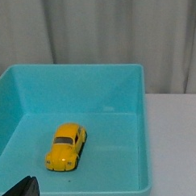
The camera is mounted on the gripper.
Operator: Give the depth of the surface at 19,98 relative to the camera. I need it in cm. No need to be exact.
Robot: 62 cm.
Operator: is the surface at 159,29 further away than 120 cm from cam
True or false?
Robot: False.
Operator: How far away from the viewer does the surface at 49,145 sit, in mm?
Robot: 543 mm.
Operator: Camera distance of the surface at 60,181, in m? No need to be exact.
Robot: 0.46 m.
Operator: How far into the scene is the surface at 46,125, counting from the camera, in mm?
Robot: 600 mm.
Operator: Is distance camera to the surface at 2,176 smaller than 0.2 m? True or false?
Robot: False.
